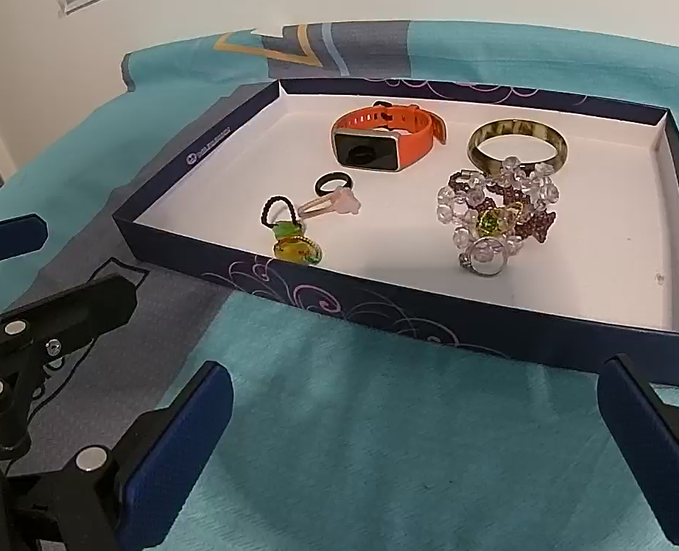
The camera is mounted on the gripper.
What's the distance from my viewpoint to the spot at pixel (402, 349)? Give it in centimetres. 18.2 cm
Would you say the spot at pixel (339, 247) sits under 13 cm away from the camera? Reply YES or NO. NO
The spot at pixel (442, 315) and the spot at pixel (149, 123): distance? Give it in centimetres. 39.7 cm
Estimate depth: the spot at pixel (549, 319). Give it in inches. 5.5 in
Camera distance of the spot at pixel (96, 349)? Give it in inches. 8.5 in
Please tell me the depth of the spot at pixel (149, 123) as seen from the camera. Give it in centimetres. 42.8 cm
